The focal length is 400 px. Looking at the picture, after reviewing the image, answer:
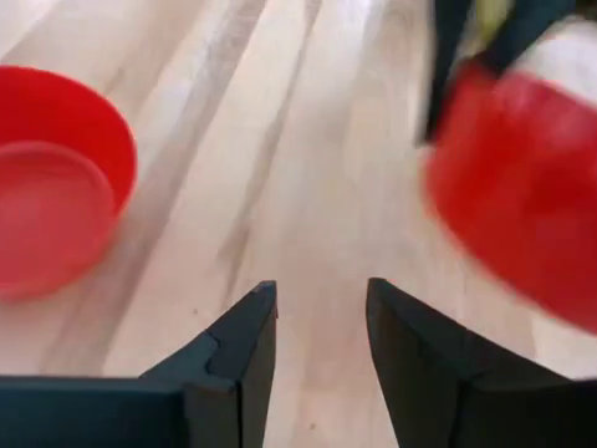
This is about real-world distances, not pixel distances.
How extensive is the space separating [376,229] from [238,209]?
9.0cm

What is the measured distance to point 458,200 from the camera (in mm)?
126

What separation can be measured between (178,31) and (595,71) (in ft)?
1.45

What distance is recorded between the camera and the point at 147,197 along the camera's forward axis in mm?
230

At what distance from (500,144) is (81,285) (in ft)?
0.63

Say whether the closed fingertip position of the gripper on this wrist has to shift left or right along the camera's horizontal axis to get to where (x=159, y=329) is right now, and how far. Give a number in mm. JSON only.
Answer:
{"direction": "left", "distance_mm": 74}

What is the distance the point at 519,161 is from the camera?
11.0 cm

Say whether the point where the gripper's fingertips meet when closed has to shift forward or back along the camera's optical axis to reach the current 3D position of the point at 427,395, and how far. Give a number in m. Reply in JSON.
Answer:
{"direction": "back", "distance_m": 0.038}

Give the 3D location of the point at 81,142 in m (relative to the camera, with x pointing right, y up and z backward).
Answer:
(-0.122, 0.046, -0.219)

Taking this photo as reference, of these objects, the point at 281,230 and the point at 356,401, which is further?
the point at 281,230

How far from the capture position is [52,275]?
16.6cm

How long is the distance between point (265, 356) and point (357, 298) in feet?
0.54

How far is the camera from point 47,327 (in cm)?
18.2

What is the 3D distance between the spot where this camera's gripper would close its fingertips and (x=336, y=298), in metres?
0.13

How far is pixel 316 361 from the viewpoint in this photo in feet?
0.69

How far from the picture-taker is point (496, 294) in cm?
26.5

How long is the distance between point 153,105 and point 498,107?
219mm

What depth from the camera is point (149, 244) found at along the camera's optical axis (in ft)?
0.71

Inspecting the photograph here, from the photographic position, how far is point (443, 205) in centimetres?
13.0

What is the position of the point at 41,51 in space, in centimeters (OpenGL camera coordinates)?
(-17.3, 11.6, -26.1)

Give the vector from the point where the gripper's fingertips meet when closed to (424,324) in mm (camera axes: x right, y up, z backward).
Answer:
(19, 0, 31)

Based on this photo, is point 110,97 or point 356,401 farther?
point 110,97

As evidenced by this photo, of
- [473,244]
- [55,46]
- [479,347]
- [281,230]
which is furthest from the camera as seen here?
[55,46]

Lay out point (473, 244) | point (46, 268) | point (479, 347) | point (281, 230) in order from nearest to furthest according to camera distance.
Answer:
point (479, 347), point (473, 244), point (46, 268), point (281, 230)

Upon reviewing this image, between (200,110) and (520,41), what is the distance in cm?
19.8

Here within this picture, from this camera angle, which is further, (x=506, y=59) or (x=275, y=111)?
(x=275, y=111)

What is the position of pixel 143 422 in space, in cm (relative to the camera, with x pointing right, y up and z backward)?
(-1.4, -1.8, -3.5)
